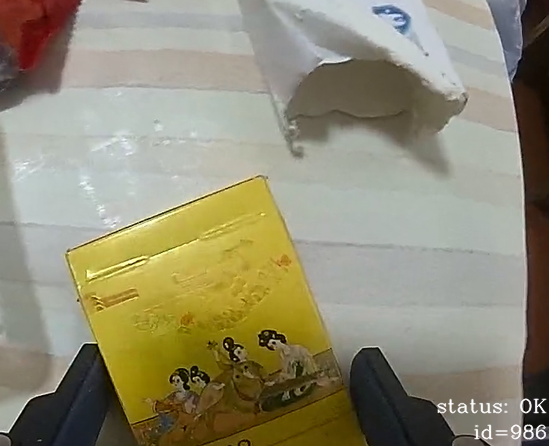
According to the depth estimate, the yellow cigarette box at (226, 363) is 0.10 m from the camera.
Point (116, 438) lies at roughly 0.11 m from the camera.
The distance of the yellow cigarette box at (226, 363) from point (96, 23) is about 0.12 m.
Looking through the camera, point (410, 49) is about 0.11 m away.
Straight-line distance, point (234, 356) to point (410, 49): 0.09 m.
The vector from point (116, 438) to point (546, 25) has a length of 0.70 m.
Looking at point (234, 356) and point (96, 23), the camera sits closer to point (234, 356).
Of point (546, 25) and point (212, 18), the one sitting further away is point (546, 25).
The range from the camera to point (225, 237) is 0.11 m.
